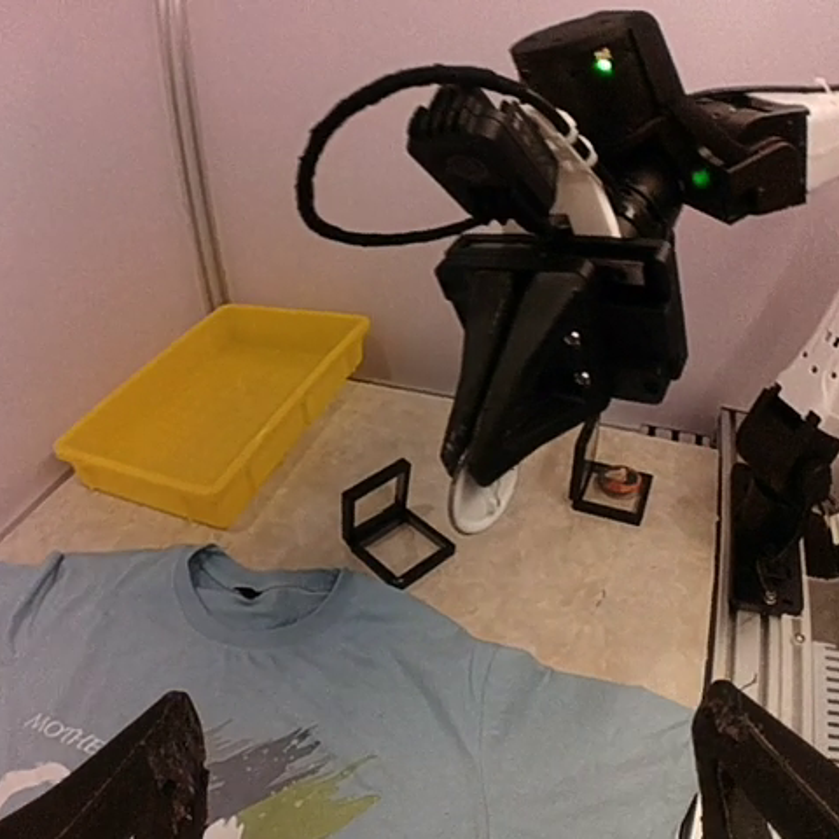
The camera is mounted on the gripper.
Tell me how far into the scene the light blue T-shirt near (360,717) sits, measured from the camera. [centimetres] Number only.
40.9
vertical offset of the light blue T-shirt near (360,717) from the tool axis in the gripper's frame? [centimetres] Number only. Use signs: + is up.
-28.5
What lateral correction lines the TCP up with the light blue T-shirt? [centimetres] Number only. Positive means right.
-5.6
